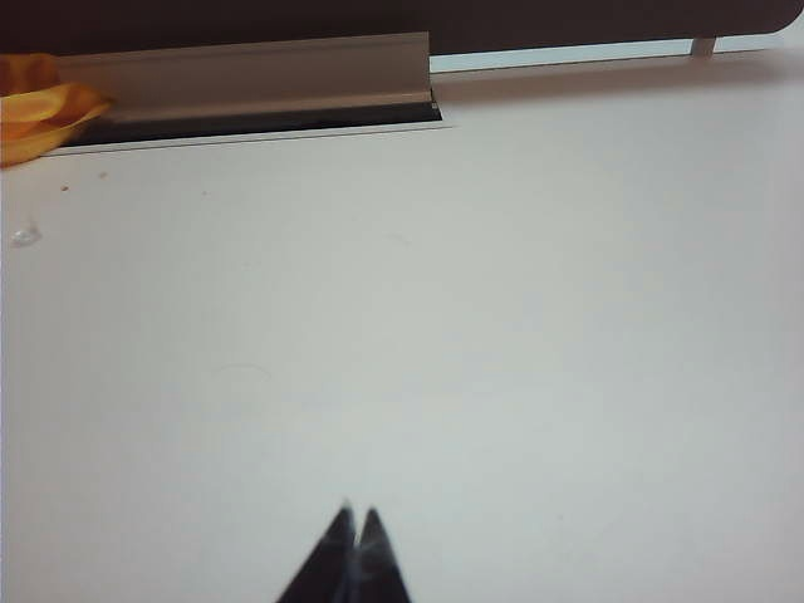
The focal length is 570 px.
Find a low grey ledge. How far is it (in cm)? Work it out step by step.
Position in the image: (253, 76)
Endpoints: (110, 98), (429, 76)
Span in pixels = sqrt((429 - 110)^2 + (98 - 76)^2) = 320 px
Real span ≈ 32.0 cm
Depth = focal length * real span / span in pixels = 570 * 32.0 / 320 = 57.0 cm
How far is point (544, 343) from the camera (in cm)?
29.1
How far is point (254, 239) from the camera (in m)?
0.38
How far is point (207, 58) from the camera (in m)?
0.56
